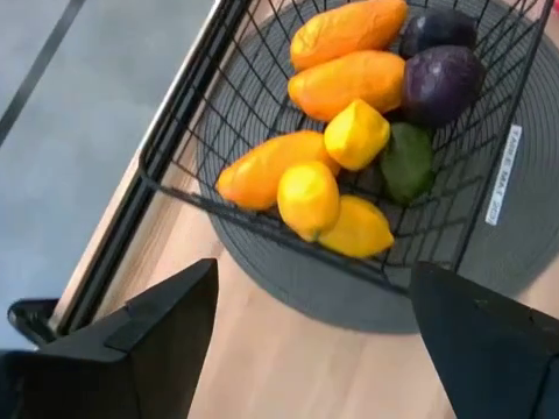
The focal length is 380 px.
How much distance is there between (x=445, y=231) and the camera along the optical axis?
33.1cm

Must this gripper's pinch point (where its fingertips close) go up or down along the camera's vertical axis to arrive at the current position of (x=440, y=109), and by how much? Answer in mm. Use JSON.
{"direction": "up", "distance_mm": 99}

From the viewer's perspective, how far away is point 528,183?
32.7 centimetres

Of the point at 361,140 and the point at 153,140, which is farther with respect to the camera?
the point at 153,140

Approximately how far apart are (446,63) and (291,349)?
0.268 m

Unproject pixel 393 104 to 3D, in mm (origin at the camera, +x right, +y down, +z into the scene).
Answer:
(101, -94, 335)

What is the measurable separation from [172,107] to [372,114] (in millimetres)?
213

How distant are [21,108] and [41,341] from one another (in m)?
1.582

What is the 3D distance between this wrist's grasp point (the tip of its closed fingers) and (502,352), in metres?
0.051

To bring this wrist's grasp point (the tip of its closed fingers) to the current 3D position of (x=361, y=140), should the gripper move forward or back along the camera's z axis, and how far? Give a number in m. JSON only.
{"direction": "forward", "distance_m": 0.184}

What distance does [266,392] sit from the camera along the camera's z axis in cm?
32.7

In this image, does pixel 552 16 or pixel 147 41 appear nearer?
pixel 552 16

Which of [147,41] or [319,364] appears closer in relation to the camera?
[319,364]

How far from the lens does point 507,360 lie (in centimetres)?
6.7

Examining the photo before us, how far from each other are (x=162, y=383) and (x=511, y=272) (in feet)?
1.072

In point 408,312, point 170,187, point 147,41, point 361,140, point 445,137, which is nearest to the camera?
point 361,140

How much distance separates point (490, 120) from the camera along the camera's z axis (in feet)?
1.142

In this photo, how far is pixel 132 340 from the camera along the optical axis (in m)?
0.062

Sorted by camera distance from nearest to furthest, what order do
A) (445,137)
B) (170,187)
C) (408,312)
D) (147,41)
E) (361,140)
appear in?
(361,140), (408,312), (445,137), (170,187), (147,41)

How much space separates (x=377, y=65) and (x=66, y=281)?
1369mm

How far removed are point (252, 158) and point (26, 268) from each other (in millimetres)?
1415

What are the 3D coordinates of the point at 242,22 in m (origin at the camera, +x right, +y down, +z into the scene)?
(-0.041, -0.212, 0.428)

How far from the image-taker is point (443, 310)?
8.7 centimetres

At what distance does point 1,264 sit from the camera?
4.635 feet

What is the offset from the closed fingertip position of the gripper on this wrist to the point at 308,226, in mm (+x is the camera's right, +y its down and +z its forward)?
(8, -8, 164)

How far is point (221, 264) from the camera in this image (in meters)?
0.364

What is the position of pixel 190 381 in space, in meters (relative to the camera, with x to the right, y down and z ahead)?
(-0.020, 0.039, 0.085)
